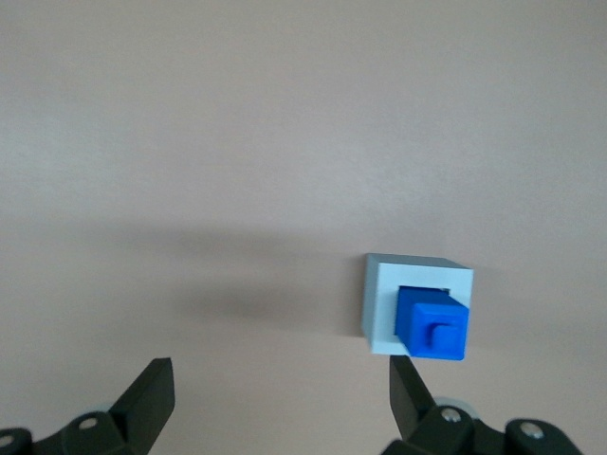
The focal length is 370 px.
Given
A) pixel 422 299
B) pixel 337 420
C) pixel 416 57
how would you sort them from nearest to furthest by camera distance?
pixel 422 299 < pixel 416 57 < pixel 337 420

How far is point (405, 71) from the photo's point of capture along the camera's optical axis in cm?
41.7

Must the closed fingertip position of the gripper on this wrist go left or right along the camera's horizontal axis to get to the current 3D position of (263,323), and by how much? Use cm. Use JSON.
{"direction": "left", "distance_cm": 4.4}

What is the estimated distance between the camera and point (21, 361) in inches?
17.41

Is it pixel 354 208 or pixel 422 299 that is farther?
pixel 354 208

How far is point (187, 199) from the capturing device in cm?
42.9

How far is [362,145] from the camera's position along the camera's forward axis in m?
0.423

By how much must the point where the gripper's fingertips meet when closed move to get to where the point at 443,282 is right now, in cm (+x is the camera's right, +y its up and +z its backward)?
(14.2, 0.1, -20.1)

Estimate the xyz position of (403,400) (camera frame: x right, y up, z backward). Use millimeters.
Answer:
(31, -55, -116)

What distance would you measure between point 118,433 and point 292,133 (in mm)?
365

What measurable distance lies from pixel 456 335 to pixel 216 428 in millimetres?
321

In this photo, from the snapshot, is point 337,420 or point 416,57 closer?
point 416,57

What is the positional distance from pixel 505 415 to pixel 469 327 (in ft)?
0.396

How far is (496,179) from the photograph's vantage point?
0.425 metres

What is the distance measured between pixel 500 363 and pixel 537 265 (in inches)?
4.96

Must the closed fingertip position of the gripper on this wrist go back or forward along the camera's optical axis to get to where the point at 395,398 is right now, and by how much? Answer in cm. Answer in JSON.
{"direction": "back", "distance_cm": 2.7}

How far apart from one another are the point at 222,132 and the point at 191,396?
0.322 m

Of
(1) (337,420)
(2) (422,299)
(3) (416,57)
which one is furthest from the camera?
(1) (337,420)

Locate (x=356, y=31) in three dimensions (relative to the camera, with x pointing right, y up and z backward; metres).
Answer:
(0.055, 0.224, -0.414)

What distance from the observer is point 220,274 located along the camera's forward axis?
435 mm

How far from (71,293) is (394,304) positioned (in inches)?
14.88

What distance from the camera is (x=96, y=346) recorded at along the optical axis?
0.441 metres

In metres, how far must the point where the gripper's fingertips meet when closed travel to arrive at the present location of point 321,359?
0.306

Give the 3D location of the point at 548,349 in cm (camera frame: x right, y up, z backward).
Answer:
(29.1, -14.7, -43.7)

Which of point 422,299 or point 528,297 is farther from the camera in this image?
point 528,297

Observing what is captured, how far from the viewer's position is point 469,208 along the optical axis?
16.81 inches

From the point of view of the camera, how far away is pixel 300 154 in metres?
0.425
